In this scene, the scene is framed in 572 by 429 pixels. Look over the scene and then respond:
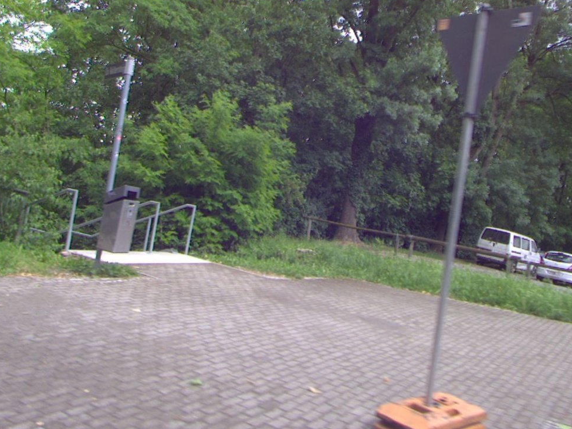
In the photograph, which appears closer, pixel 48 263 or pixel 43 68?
pixel 48 263

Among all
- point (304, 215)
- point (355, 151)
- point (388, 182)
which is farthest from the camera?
point (388, 182)

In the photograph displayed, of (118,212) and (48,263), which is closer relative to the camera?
(118,212)

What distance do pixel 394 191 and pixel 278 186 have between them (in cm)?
914

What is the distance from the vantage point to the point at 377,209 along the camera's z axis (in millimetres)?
25318

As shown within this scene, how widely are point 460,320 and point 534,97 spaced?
24.3 meters

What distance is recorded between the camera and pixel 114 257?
30.4 ft

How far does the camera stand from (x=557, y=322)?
1034 centimetres

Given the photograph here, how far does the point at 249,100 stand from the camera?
18.4 m

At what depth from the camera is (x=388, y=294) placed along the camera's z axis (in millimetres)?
10832

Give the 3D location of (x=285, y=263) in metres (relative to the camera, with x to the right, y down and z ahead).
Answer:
(0.00, 1.08, 13.53)

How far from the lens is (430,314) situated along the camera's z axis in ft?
29.7

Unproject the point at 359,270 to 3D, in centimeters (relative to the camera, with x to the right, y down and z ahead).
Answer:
(179, 129, 1397)

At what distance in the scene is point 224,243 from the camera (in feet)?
53.6

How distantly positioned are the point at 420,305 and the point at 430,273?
115 inches

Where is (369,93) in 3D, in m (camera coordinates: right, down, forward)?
(3.17, -4.40, 21.67)

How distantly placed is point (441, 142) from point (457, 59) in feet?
89.7

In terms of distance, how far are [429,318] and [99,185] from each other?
13118mm

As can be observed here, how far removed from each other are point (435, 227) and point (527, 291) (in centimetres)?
1650

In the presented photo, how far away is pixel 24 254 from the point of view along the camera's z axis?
8652 mm

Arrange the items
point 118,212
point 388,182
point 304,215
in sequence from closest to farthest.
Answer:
point 118,212 < point 304,215 < point 388,182

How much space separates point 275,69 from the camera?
66.4 feet

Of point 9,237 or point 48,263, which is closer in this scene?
point 48,263
